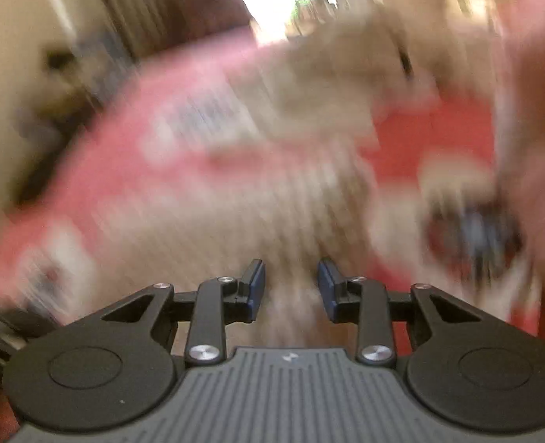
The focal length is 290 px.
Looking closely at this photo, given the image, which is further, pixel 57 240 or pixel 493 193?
pixel 57 240

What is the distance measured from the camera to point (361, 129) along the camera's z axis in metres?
0.352

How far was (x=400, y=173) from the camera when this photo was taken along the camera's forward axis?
0.291 m

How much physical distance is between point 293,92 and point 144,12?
170.4cm

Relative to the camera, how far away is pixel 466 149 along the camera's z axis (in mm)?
290

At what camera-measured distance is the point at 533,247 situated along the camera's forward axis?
17.8 centimetres

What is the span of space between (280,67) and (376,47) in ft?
0.628

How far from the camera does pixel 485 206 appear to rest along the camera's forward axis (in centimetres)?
23.4

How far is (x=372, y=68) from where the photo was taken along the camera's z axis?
377 mm

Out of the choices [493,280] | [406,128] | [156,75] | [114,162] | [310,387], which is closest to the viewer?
[310,387]

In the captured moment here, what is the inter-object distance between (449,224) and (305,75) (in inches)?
12.38

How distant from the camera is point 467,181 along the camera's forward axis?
10.20 inches

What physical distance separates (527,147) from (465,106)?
227 mm

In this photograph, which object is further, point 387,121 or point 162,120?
point 162,120

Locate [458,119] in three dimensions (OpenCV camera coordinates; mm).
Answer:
(262, -142, 329)

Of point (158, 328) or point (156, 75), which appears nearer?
point (158, 328)

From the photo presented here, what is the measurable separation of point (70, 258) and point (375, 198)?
399mm

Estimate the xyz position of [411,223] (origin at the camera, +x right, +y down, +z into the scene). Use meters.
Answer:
(0.129, 0.003, 0.247)

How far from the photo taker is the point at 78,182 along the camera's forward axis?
1.534 ft

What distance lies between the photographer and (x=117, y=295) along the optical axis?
27.0cm

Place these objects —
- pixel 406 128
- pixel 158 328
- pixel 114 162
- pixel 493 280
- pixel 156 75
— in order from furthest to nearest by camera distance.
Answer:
pixel 156 75, pixel 114 162, pixel 406 128, pixel 493 280, pixel 158 328

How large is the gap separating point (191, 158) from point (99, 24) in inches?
75.91

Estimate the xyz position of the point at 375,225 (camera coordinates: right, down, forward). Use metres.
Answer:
(0.095, 0.005, 0.257)
